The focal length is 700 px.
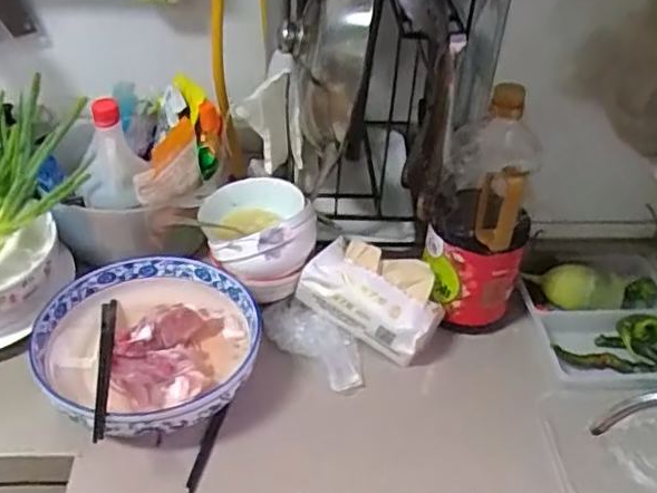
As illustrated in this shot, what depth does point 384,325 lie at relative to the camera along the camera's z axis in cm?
76.8

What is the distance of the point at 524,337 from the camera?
0.82 m

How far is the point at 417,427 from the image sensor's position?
0.74 metres

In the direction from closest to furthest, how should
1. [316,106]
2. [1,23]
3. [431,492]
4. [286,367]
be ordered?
[431,492] < [286,367] < [316,106] < [1,23]

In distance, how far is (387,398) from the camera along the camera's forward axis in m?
0.76

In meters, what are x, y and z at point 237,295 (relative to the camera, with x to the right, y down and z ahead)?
(-0.103, 0.055, 0.781)

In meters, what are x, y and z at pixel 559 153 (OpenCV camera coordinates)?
(0.287, -0.116, 0.870)

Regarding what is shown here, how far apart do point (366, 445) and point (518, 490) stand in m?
0.15

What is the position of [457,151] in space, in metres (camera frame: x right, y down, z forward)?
(0.145, -0.107, 0.786)

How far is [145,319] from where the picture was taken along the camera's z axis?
0.74 m

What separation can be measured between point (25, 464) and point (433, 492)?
40.2 cm

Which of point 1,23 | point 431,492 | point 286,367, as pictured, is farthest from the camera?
point 1,23

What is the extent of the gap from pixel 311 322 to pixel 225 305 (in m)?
0.10

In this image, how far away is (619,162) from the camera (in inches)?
34.46

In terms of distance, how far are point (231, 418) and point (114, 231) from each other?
0.931 feet

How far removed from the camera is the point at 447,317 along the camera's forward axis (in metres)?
0.81

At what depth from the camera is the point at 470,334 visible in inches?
33.47

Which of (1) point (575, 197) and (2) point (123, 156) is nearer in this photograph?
(2) point (123, 156)

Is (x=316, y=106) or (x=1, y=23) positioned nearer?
(x=316, y=106)

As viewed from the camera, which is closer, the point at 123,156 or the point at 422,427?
the point at 422,427

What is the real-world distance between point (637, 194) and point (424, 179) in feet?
0.95

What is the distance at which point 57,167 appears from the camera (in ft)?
2.72

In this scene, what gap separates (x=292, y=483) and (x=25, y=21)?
745 mm
